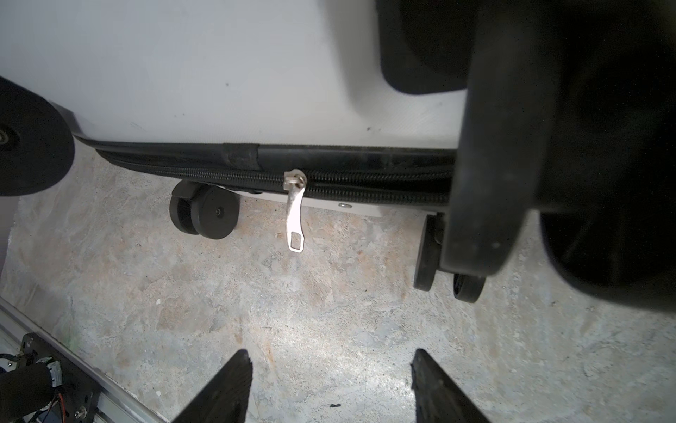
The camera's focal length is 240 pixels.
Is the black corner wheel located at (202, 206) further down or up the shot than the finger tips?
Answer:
up
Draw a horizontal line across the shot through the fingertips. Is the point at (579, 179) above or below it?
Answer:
above
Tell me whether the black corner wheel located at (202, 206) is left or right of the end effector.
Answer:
left
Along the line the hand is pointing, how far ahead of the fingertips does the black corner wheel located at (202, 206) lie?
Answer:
166 millimetres
